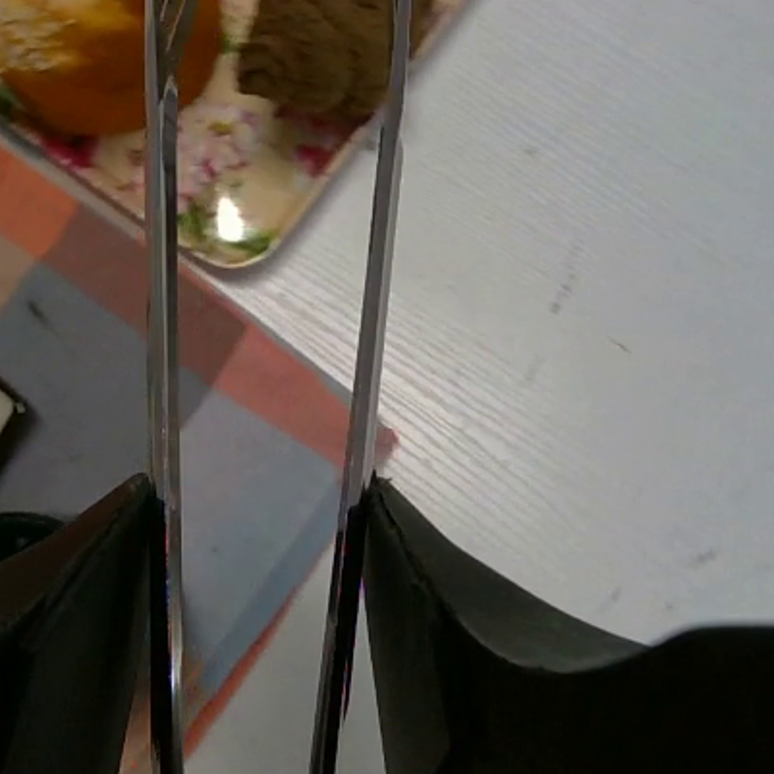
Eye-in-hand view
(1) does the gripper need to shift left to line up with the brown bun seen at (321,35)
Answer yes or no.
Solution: no
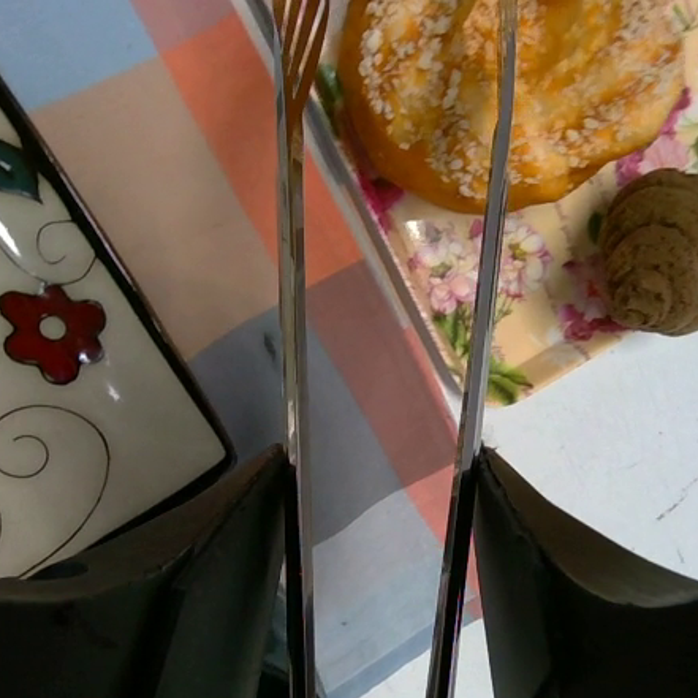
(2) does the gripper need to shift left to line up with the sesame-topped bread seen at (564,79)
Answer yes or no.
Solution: no
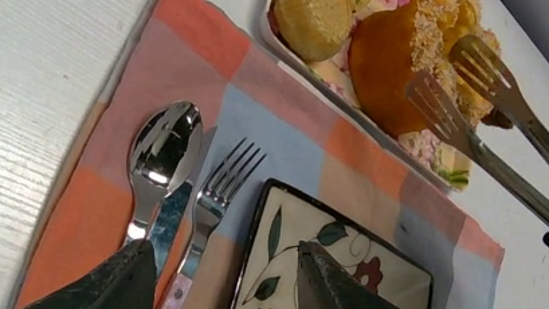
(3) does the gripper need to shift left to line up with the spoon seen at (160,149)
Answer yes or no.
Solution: yes
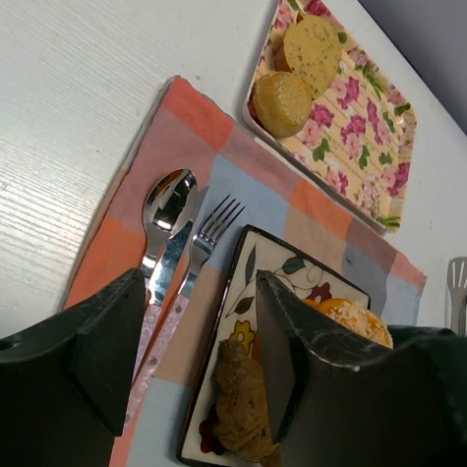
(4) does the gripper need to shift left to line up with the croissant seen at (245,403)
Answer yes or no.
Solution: no
